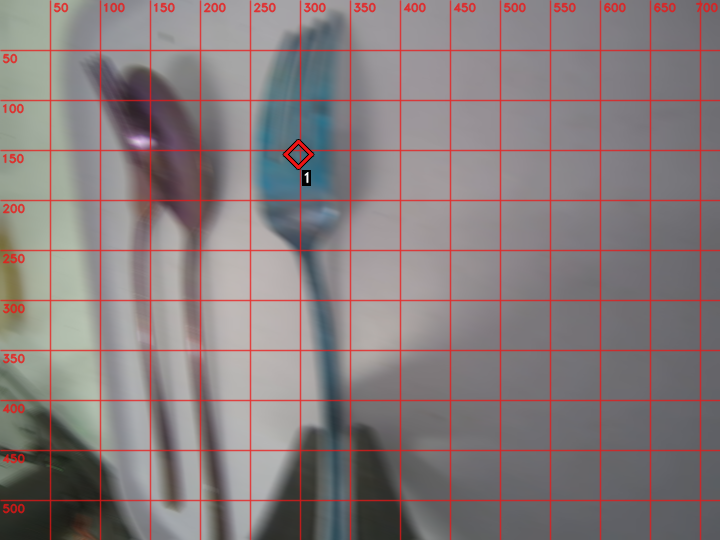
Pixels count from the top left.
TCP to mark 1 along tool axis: 1.9 cm
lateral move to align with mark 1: left 1.2 cm
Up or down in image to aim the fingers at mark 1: up
